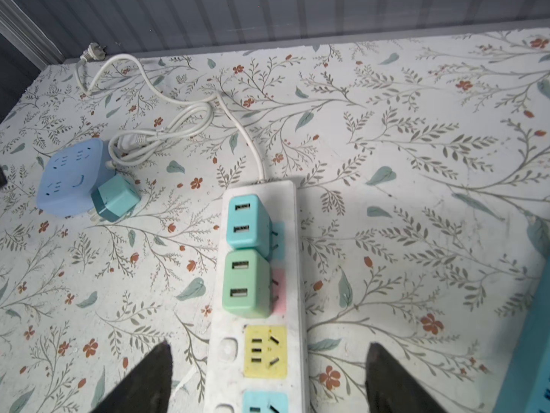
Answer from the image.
Name the horizontal side of the green plug @ (245, 282), as seen in the picture, where the gripper is.
A) left
B) right
Answer:
B
The loose teal plug @ (114, 198): which way does the white power strip have to move to get there, right or left?
A) right
B) left
Answer:
B
If the fingertips moved straight toward the blue plug @ (247, 222) and could travel 30 cm, would they fall short of it?
A) No
B) Yes
Answer:
A
If the blue square socket cube @ (71, 176) moves right, does it get farther from the gripper?
A) No
B) Yes
Answer:
A
Is the green plug @ (245, 282) down or up from the blue square socket cube @ (71, 176) as it appears in the image?
A) down
B) up
Answer:
A
